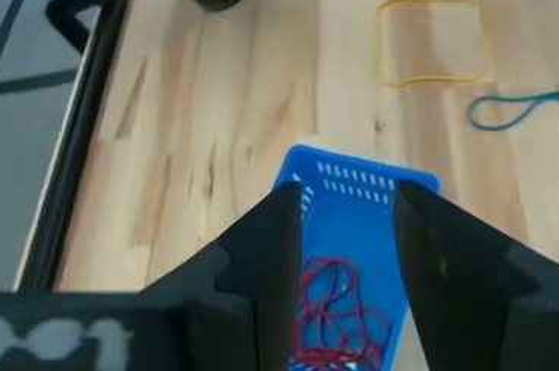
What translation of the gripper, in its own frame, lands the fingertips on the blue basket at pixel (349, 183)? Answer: 2.2 cm right, 12.1 cm down, 24.1 cm forward
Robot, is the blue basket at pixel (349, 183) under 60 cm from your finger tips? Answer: yes
